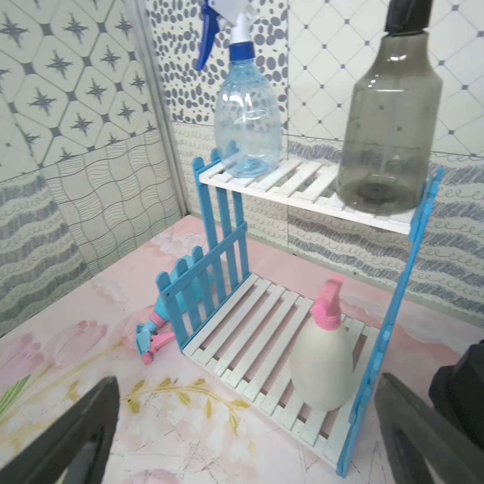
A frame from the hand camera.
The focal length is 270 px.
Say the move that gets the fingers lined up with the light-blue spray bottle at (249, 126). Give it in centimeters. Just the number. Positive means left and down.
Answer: [0, -5]
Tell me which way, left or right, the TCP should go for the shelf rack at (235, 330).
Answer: left
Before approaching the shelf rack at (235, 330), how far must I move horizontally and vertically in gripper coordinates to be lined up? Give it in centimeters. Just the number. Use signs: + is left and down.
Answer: [2, 28]
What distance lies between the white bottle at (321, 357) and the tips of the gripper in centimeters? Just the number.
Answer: 26
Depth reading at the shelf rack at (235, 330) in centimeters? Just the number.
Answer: 50
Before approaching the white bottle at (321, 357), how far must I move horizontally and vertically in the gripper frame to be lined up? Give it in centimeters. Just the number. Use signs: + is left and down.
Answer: [-9, 18]
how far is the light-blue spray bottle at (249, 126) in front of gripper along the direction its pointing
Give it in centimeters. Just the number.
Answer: 28
